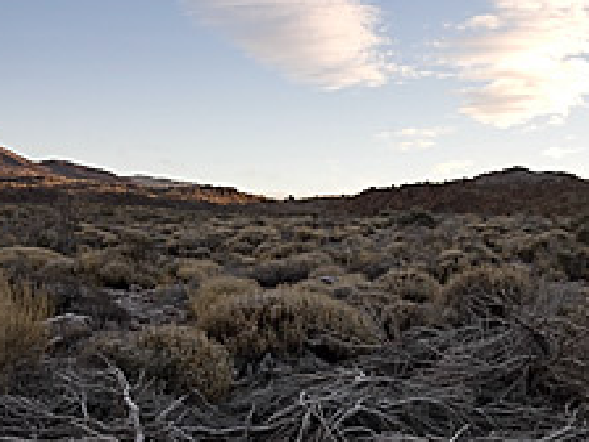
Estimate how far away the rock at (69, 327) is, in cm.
618.4
